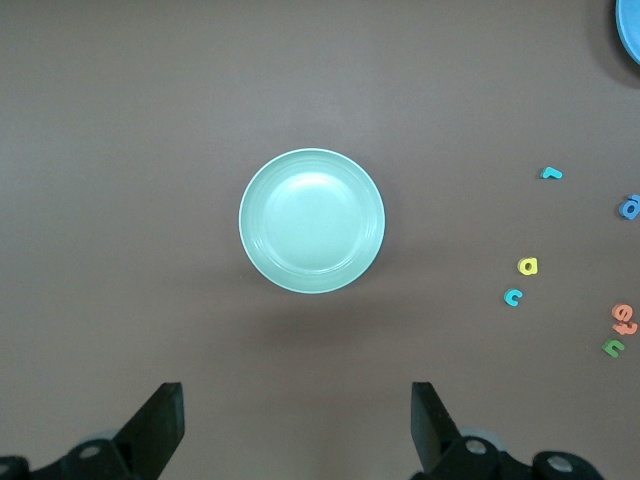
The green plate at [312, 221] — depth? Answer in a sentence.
The z-distance from the camera to the green plate at [312, 221] is 0.544 m.
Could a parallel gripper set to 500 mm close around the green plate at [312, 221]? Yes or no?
yes
